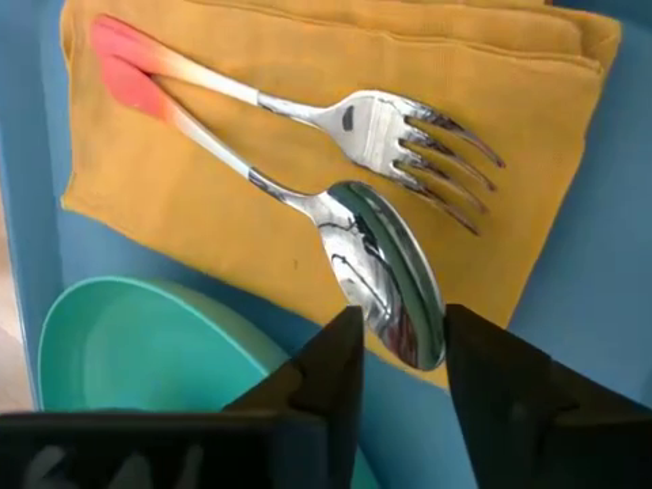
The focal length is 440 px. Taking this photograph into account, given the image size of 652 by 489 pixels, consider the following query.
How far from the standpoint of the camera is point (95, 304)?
0.23 metres

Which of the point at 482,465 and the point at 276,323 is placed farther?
the point at 276,323

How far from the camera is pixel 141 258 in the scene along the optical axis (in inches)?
9.48

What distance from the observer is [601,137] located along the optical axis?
0.344 ft

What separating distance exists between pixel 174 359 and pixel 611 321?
20.1 centimetres

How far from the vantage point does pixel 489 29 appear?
10.2cm

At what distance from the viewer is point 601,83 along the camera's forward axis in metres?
0.09

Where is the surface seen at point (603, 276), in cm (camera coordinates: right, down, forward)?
(7.5, 0.9, 11.1)

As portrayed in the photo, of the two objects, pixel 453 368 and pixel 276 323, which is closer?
pixel 453 368

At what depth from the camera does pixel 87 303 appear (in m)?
0.23

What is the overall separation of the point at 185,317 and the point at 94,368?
0.340ft

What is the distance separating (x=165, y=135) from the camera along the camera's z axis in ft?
0.62

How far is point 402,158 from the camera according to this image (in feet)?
0.42

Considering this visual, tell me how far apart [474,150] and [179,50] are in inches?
4.76

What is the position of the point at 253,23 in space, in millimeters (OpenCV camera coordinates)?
(-23, -71, 143)

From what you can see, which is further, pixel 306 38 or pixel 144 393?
pixel 144 393

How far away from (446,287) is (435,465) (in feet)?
0.26
